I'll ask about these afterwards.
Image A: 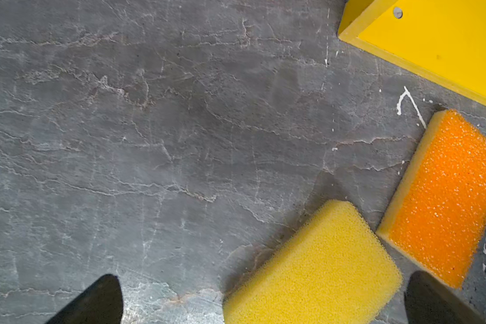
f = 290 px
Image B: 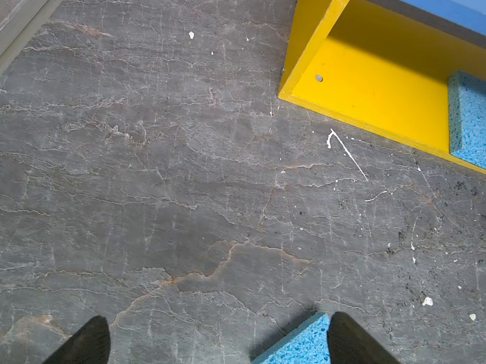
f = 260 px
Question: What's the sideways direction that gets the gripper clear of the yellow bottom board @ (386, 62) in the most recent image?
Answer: left

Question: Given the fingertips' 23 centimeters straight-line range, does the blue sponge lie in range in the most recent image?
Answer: no

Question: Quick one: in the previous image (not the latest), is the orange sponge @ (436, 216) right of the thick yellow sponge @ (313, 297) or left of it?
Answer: right

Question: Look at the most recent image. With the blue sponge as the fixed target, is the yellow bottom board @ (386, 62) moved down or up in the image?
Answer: down

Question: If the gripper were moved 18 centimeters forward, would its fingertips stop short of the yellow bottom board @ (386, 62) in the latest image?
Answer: yes

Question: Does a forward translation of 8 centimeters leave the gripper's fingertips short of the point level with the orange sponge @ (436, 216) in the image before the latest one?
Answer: yes

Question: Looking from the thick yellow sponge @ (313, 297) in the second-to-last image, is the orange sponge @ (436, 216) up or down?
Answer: up

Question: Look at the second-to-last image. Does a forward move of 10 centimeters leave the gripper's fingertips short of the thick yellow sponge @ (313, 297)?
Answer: no

